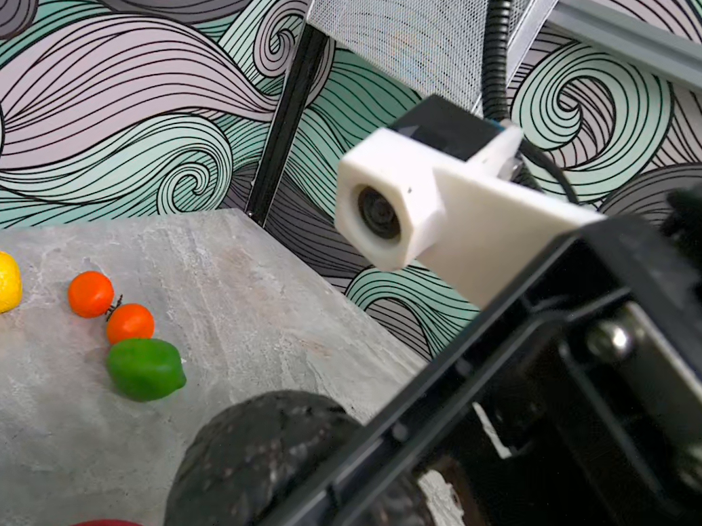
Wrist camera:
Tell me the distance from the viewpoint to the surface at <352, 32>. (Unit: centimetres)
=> about 64.6 cm
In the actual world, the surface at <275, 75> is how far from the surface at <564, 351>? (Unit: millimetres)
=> about 743 mm
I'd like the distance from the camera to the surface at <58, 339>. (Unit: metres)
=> about 0.388 m
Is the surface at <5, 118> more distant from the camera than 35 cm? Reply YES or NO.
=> YES
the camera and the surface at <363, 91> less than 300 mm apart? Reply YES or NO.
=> NO
